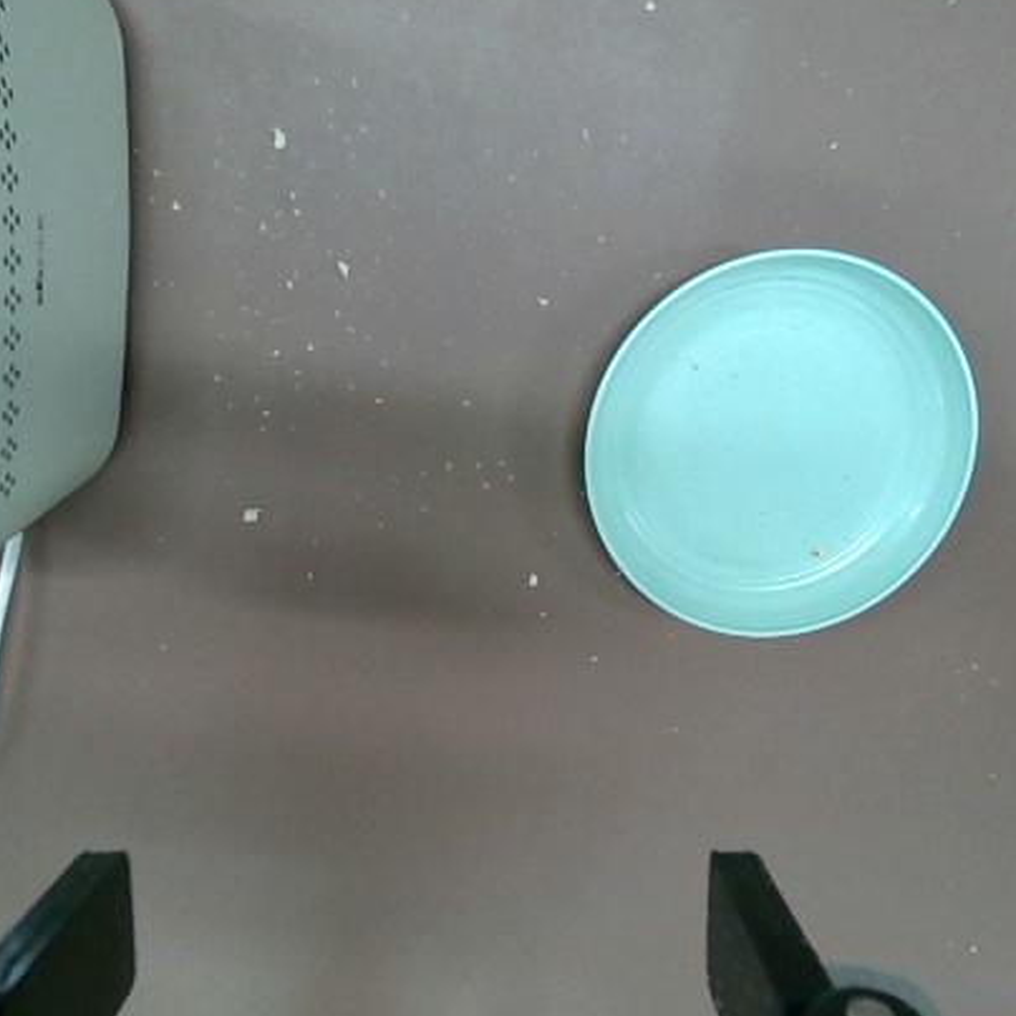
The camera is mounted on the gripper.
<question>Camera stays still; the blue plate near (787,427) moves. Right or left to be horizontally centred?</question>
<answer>Left.</answer>
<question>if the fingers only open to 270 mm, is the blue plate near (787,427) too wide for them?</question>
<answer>No.</answer>
